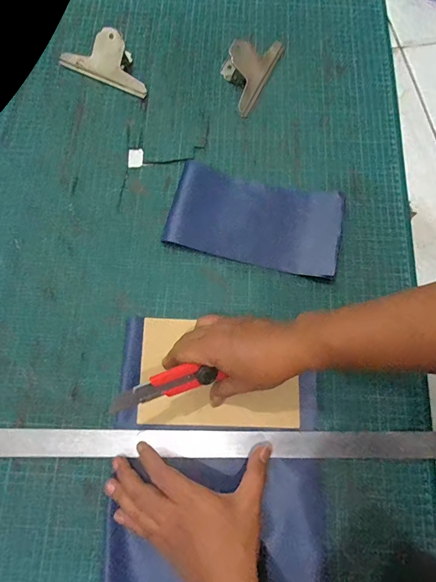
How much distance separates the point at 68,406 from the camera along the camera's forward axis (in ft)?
1.37

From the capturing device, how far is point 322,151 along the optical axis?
50.6 centimetres

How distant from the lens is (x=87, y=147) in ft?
1.65

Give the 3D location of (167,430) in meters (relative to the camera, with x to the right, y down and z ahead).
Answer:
(-0.057, 0.155, 0.406)

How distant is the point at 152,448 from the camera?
39.5cm

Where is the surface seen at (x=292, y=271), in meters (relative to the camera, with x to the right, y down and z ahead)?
(0.093, -0.025, 0.456)

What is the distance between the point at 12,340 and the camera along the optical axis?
436 millimetres

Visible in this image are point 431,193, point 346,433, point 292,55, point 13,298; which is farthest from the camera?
point 292,55

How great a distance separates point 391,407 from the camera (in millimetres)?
416

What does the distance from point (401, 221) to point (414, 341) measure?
26.5 cm

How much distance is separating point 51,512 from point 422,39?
815 millimetres

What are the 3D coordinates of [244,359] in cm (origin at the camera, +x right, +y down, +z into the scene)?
(2.5, 6.4, 34.3)

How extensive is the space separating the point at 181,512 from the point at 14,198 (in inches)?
16.84

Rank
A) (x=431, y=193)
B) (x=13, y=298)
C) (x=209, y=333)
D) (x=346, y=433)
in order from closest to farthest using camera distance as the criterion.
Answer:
1. (x=209, y=333)
2. (x=346, y=433)
3. (x=13, y=298)
4. (x=431, y=193)

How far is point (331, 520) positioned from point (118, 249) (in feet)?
1.30

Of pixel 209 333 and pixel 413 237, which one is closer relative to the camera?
pixel 209 333

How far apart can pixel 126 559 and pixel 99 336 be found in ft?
0.78

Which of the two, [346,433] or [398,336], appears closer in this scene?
[398,336]

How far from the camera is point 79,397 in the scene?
1.377 feet

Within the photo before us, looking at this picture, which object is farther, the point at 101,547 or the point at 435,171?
the point at 435,171

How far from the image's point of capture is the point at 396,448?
403 millimetres

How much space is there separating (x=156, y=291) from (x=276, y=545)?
1.002ft

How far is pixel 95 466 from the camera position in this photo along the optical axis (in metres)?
0.40
